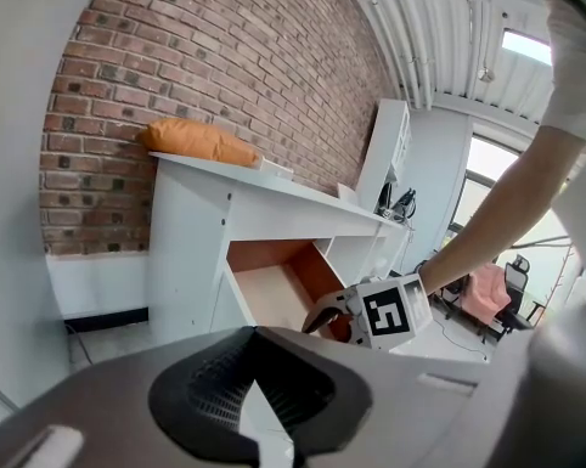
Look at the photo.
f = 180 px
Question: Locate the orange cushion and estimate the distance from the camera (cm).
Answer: (201, 144), 47.1 centimetres

